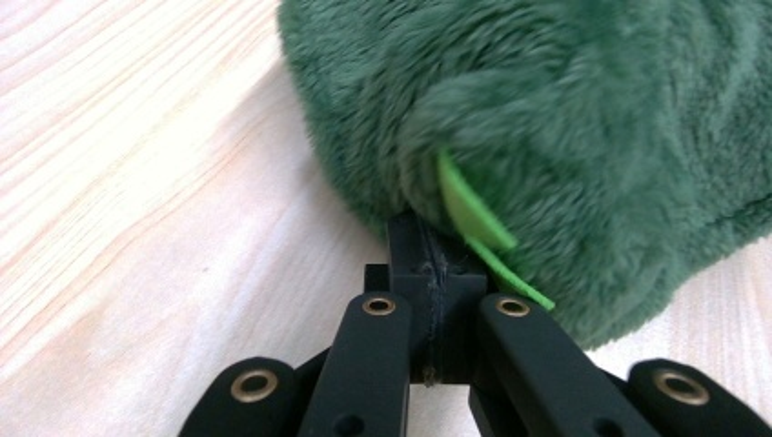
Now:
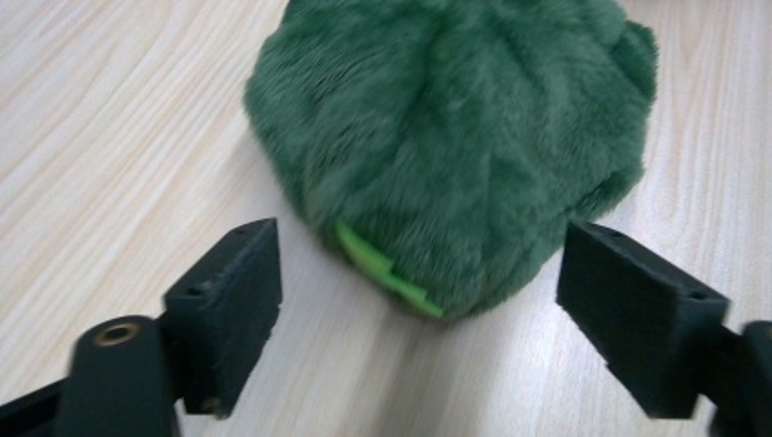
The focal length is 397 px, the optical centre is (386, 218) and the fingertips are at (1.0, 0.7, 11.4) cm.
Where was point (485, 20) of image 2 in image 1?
out of view
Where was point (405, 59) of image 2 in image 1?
out of view
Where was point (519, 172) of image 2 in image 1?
[674, 155]
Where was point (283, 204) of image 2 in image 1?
[308, 169]
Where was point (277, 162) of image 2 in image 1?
[313, 105]
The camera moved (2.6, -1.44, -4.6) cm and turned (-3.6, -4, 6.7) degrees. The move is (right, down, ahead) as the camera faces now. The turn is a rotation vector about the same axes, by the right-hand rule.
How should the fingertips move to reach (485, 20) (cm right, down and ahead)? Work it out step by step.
In image 1: out of view, so can't triangulate
Estimated depth ≈ 13.7 cm
Right of the camera = (x - centre x) × depth / focal length = (485 - 386) × 13.7 / 397 = 3.4 cm
Down from the camera = (y - centre y) × depth / focal length = (20 - 218) × 13.7 / 397 = -6.8 cm
Offset = (right, down, depth) - fingertips = (3.4, -6.8, 13.7) - (1.0, 0.7, 11.4) = (2.4, -7.5, 2.3) cm
Between the fingers? no
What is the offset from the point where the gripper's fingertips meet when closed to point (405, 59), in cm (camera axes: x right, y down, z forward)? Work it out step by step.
In image 1: out of view, so can't triangulate
Estimated depth ≈ 13.8 cm
Right of the camera = (x - centre x) × depth / focal length = (405 - 386) × 13.8 / 397 = 0.7 cm
Down from the camera = (y - centre y) × depth / focal length = (59 - 218) × 13.8 / 397 = -5.5 cm
Offset = (right, down, depth) - fingertips = (0.7, -5.5, 13.8) - (1.0, 0.7, 11.4) = (-0.3, -6.2, 2.4) cm
Between the fingers? no
